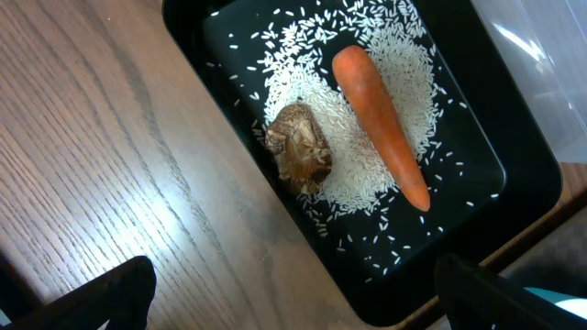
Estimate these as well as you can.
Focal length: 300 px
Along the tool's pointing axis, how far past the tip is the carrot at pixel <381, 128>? 13.6 centimetres
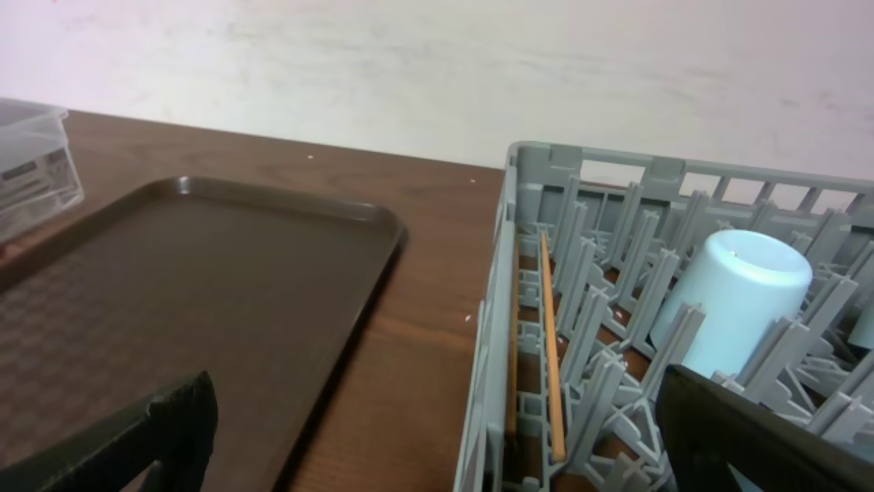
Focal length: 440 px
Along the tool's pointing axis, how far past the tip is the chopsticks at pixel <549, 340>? 18.8 centimetres
